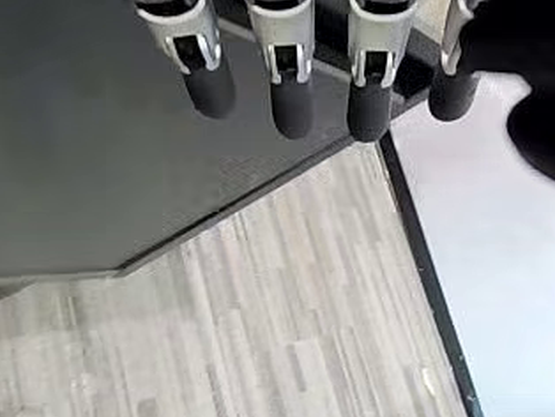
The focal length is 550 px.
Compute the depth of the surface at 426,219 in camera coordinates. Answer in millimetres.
1447
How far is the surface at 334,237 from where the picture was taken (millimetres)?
1247
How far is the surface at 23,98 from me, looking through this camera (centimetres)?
24
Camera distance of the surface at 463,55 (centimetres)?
7
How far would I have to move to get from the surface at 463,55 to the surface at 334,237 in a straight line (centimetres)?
118
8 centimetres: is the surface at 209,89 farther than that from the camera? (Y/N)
Y
